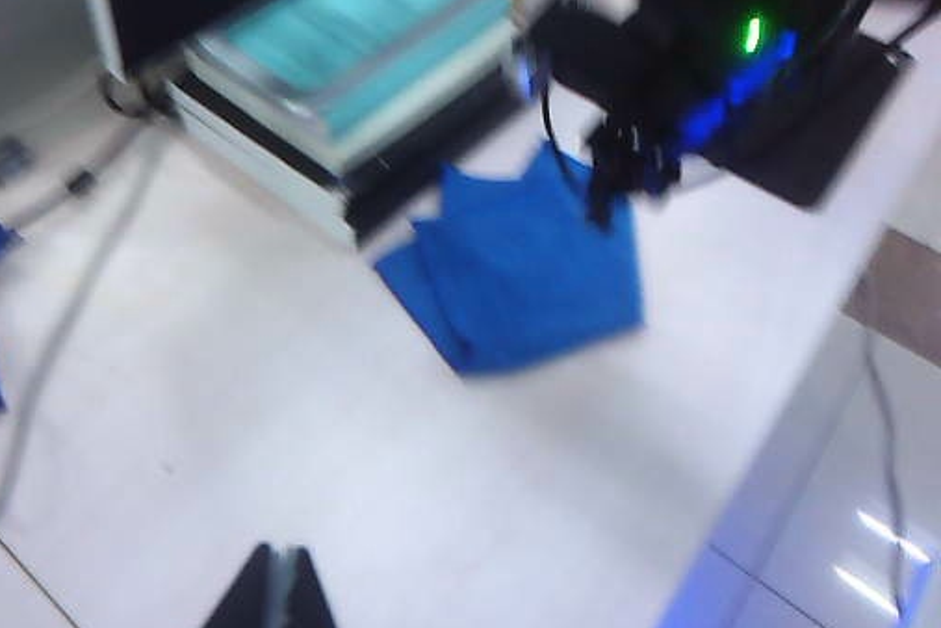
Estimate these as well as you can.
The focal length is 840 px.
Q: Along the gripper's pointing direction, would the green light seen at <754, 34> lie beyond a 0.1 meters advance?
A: yep
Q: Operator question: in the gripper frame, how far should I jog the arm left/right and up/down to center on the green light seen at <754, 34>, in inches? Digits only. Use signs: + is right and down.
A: (7.4, 1.4)
